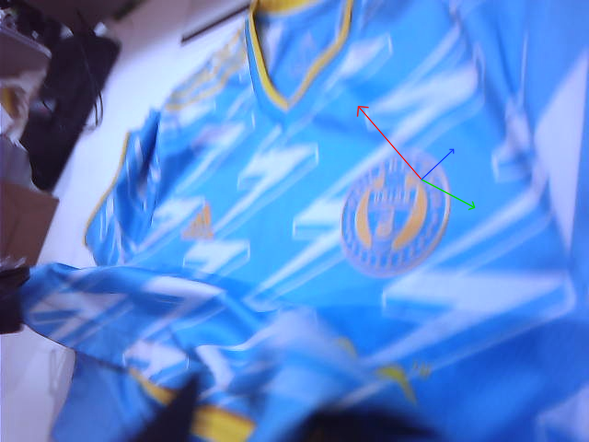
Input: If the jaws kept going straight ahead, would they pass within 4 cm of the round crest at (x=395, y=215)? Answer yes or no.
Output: no
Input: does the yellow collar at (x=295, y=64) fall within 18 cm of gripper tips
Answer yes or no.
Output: no
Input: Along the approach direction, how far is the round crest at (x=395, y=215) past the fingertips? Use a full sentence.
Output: The forward distance from the fingertips along the gripper's axis to the round crest at (x=395, y=215) is 14.6 cm.
